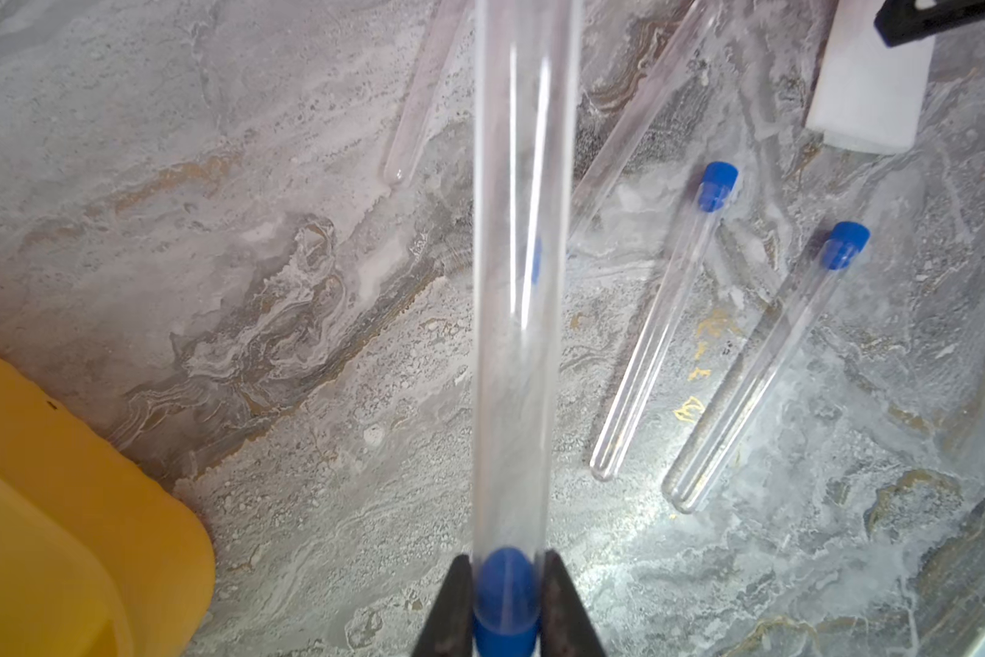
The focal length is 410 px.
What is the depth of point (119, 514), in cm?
17.5
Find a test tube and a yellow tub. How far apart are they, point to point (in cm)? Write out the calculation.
Test tube: at (705, 453), depth ≈ 21.5 cm
Yellow tub: at (59, 593), depth ≈ 20.9 cm
Gap across the image ≈ 34.0 cm
Depth gap = 21.5 - 20.9 = 0.6 cm
Total distance = sqrt(gap across the image^2 + depth gap^2) = sqrt(34.0^2 + 0.6^2) = 34.0 cm
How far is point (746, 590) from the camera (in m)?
0.215
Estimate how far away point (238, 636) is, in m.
0.213
